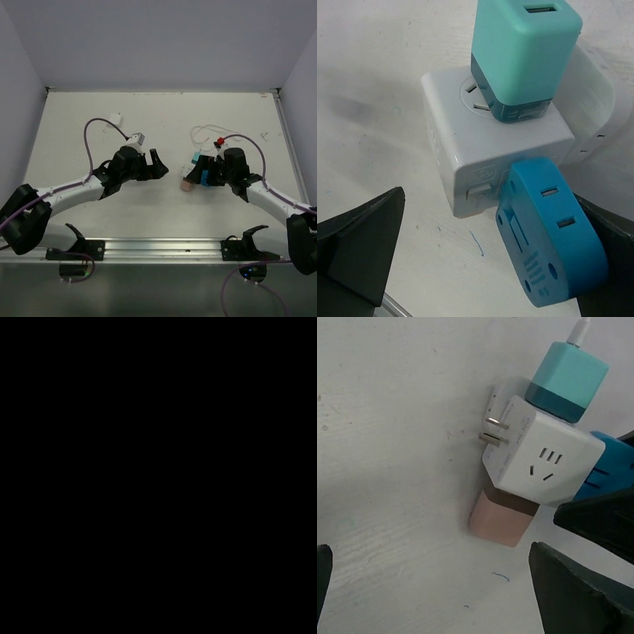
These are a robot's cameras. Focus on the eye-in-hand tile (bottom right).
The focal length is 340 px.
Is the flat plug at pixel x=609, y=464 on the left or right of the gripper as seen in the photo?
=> right
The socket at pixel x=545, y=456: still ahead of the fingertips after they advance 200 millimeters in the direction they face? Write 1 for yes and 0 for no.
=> 0
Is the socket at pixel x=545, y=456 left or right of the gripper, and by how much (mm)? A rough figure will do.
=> right: 74 millimeters
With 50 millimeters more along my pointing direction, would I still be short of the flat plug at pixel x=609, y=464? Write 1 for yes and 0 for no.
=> 1
